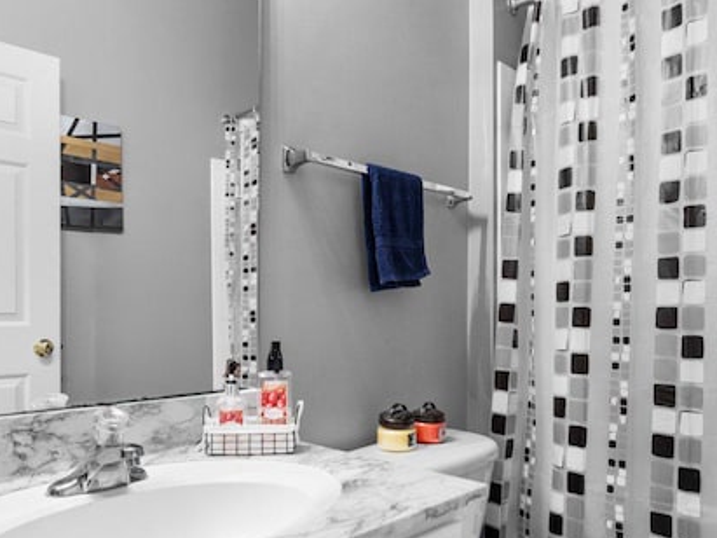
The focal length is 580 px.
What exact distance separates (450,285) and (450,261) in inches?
3.3

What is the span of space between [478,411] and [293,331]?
858mm

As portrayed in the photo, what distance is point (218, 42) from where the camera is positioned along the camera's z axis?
1321 millimetres

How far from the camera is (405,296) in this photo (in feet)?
5.75

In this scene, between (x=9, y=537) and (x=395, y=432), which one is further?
(x=395, y=432)

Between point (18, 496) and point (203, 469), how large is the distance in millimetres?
275

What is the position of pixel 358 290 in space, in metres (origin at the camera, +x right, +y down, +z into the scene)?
(0.00, 0.06, 1.60)

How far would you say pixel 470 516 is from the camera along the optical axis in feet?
4.77

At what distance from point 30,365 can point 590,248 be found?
1.46 metres

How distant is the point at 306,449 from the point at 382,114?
39.6 inches

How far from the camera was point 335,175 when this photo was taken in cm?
155

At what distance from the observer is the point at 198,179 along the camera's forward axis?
1.27m

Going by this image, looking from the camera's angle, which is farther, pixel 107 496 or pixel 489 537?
pixel 489 537

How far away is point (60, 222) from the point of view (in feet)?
3.45

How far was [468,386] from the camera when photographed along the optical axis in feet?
6.54

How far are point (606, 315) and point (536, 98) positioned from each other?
29.3 inches

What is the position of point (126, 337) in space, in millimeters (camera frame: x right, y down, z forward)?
(-448, 136, 1130)

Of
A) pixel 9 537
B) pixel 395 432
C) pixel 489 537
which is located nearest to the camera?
pixel 9 537

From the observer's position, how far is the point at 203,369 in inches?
48.9

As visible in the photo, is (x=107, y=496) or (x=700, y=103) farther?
(x=700, y=103)

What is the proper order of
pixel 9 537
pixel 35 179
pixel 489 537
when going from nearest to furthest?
pixel 9 537 → pixel 35 179 → pixel 489 537

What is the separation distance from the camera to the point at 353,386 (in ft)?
5.17

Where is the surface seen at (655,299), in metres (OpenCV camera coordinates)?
(0.84, 0.09, 1.60)
